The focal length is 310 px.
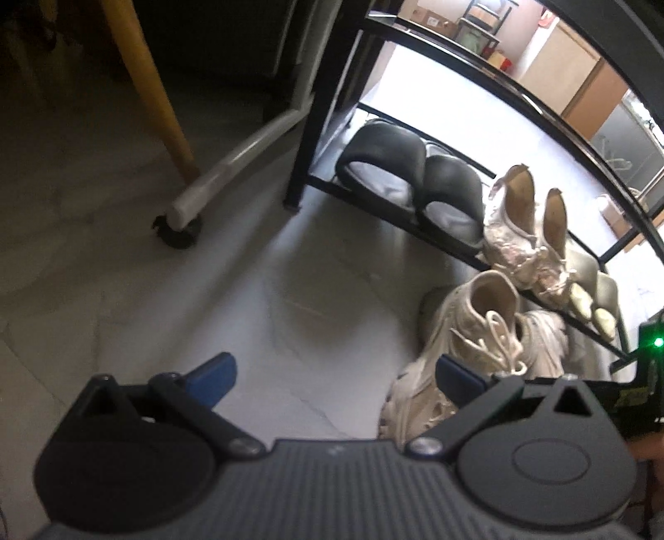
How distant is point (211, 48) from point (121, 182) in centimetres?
25.1

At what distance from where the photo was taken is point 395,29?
7.41 inches

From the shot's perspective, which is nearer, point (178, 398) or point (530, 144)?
point (178, 398)

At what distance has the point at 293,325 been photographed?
0.30 m

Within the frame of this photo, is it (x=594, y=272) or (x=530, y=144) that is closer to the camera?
(x=594, y=272)

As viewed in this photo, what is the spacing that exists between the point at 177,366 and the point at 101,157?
1.138 ft

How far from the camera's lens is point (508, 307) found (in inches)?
11.20

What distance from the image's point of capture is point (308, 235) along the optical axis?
0.36 meters

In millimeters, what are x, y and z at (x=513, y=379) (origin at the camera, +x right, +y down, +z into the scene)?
(61, 32, 87)

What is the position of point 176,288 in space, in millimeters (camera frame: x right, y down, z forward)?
(-154, 4, 277)

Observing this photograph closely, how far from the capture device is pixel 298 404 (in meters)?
0.26

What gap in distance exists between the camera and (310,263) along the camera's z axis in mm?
343

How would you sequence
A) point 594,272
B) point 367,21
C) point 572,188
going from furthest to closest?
point 572,188
point 594,272
point 367,21

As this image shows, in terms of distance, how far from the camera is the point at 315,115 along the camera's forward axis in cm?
27.3

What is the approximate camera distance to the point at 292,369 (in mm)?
274

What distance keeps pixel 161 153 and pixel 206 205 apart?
14.1 centimetres

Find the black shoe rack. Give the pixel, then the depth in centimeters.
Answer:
(315,124), 28.2 centimeters

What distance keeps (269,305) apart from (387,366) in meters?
0.14
